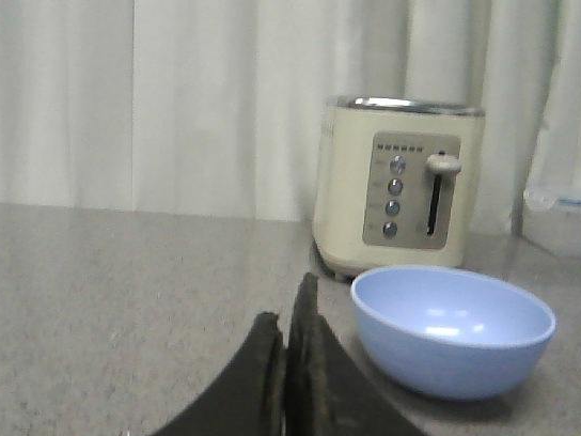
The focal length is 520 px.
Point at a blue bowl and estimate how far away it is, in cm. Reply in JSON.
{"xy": [454, 329], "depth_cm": 41.0}
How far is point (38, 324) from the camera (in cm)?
41.1
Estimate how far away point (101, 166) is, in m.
0.769
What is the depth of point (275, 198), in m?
0.788
